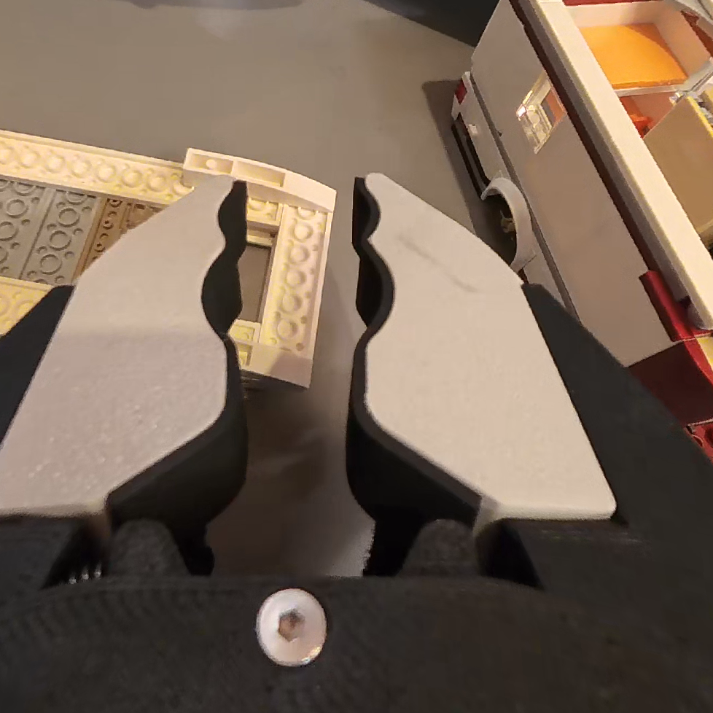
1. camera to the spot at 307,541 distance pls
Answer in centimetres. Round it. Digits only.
17
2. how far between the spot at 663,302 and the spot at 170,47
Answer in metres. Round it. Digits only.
0.19
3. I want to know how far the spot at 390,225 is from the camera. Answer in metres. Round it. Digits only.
0.11
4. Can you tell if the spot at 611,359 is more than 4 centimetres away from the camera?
yes
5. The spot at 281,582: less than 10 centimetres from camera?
yes
